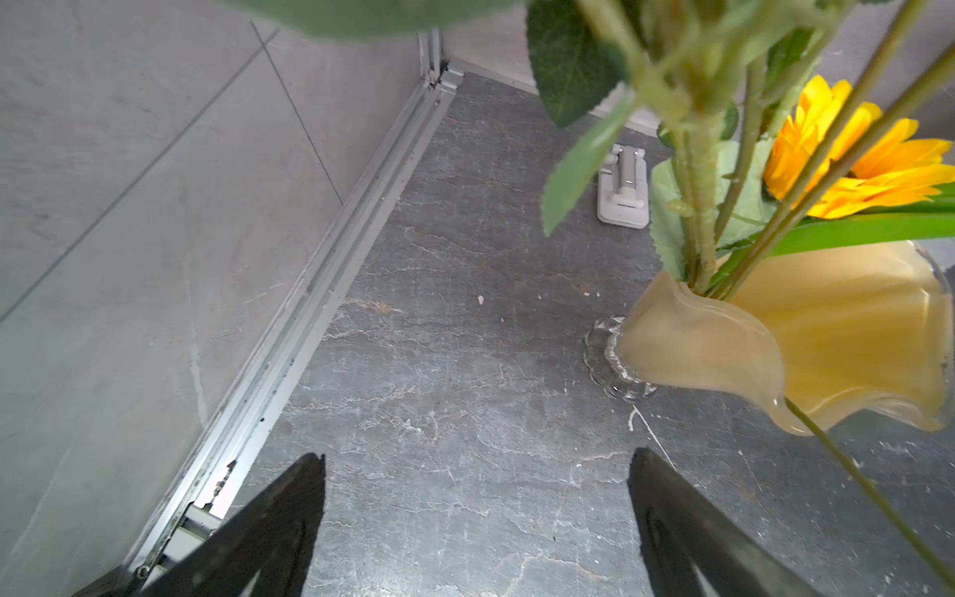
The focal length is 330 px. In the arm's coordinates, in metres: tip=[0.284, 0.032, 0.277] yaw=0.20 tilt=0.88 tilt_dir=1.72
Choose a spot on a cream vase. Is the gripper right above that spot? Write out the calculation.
Cream vase: pixel (853, 336)
Spot straight below the gripper: (460, 450)
Gap right in the picture ≈ 0.221 m
Gap up in the picture ≈ 0.060 m
Picture right, in the arm's axes = (cos(yaw), sin(yaw)) = (cos(0.20), sin(0.20)) = (0.980, 0.199)
Picture up, in the arm's axes = (-sin(yaw), cos(yaw)) = (-0.199, 0.980)
Move = gap right × picture right + gap up × picture up = 0.221 × (0.980, 0.199) + 0.060 × (-0.199, 0.980) = (0.205, 0.103) m
Goal = tip + move = (0.284, 0.032) + (0.205, 0.103) = (0.489, 0.135) m
Length of the move = √(0.205² + 0.103²) = 0.229 m
Lined up (within 0.02 m)? 0.229 ≥ 0.02, so no
